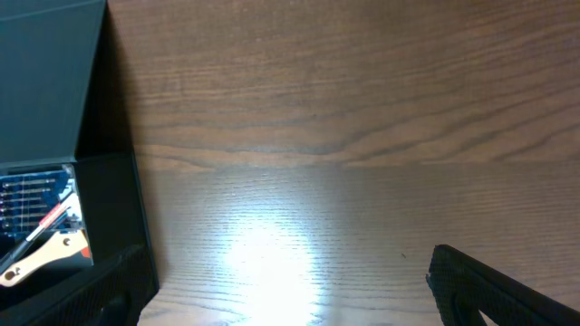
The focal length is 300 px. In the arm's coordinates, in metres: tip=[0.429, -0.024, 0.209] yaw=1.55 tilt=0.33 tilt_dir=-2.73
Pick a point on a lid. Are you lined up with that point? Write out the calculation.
Lid: at (49, 27)
Spot straight below the gripper: (317, 168)
Offset right in the picture: about -0.294 m
Offset up in the picture: about 0.150 m
Picture right, in the arm's axes = (cos(yaw), sin(yaw)) = (cos(1.55), sin(1.55)) = (0.021, 1.000)
Picture up, in the arm's axes = (-sin(yaw), cos(yaw)) = (-1.000, 0.021)
Move = offset right * picture right + offset up * picture up = -0.294 * (0.021, 1.000) + 0.150 * (-1.000, 0.021) = (-0.156, -0.291) m
New position = tip + move = (0.429, -0.024) + (-0.156, -0.291) = (0.273, -0.315) m
Distance to move = sqrt((-0.156)^2 + (-0.291)^2) = 0.330 m
Lined up (within 0.02 m)? 0.330 >= 0.02, so no
